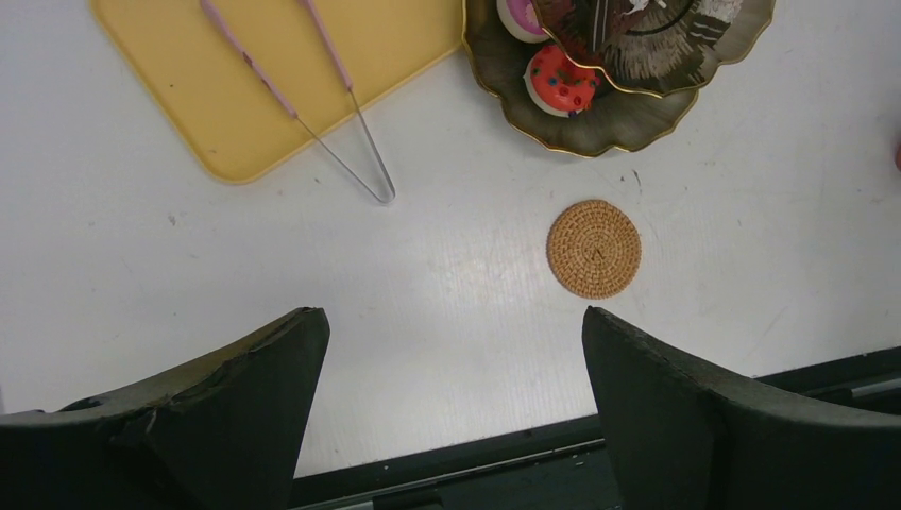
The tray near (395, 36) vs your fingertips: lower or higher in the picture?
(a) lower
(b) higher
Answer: (b) higher
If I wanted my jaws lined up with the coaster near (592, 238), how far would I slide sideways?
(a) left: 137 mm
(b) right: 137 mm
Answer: (b) right: 137 mm
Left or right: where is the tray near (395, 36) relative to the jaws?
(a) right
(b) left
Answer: (b) left
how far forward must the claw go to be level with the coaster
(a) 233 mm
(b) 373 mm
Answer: (a) 233 mm
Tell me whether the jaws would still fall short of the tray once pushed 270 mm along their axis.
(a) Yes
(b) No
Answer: (a) Yes
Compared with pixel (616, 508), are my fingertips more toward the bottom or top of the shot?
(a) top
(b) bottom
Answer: (a) top
